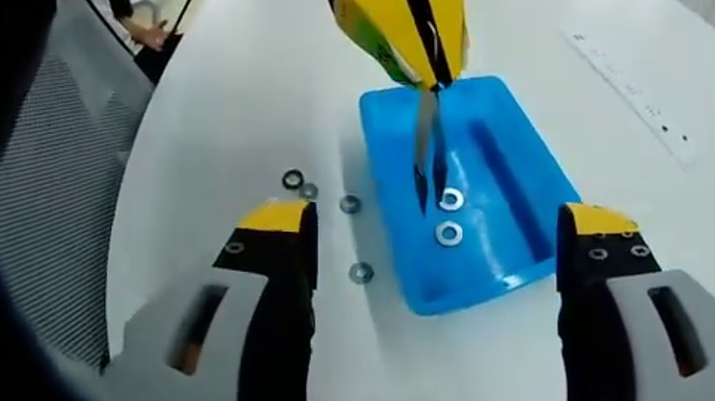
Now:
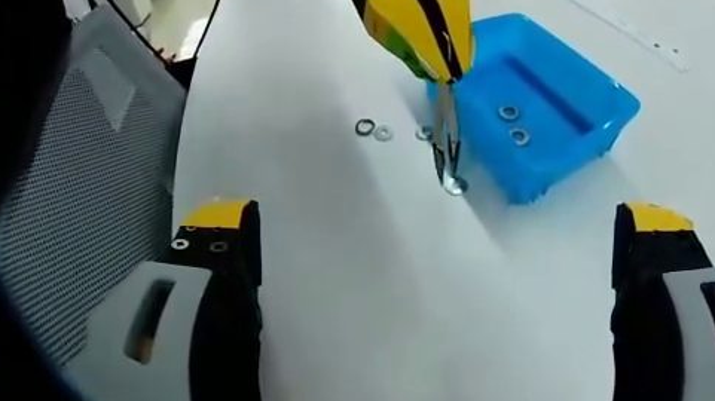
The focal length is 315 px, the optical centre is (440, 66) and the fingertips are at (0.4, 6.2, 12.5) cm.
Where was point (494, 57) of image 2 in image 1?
[459, 122]
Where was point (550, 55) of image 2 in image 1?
[518, 137]
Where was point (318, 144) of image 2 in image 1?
[255, 181]
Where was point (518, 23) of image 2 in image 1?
[492, 89]
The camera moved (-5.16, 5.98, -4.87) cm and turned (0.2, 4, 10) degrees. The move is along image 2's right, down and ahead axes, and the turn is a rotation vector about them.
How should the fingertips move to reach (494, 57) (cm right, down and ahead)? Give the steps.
Match in image 1: (459, 122)
Lens distortion: small
Corrected for the turn = (459, 122) rotated by (-0.2, -4, -10) degrees = (447, 121)
Disparity in y = 121 − 57 = 64 px
Pixels from centre = 121 − 66 = 55 px
Depth = (focal length × move down − pixels from centre × move ahead) ÷ disparity = (315 × 5.98 − 55 × (-4.87)) ÷ 64 = (1883.7 − (-267.85)) ÷ 64 = 2151.55 ÷ 64 = 33.6 cm
Right of the camera = (x − centre x) × depth ÷ focal length = (494 − 440) × 33.6 ÷ 315 = 5.8 cm
Down from the camera = (y − centre y) × depth ÷ focal length = (57 − 66) × 33.6 ÷ 315 = -1.0 cm
Offset = (right, down, depth) − fingertips = (5.8, -1.0, 33.6) − (0.4, 6.2, 12.5) = (5.4, -7.2, 21.1) cm
If I closed now, would that point be between the fingertips? no
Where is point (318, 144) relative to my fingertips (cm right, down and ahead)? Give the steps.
Match in image 1: (255, 181)
Lens distortion: too large to triangulate
Depth by eye ≈ 24.6 cm
Right of the camera ≈ -10.2 cm
Down from the camera ≈ 6.6 cm
Offset = (right, down, depth) − fingertips = (-10.2, 6.6, 24.6) − (0.4, 6.2, 12.5) = (-10.6, 0.4, 12.1) cm
If I closed now, would that point be between the fingertips? no
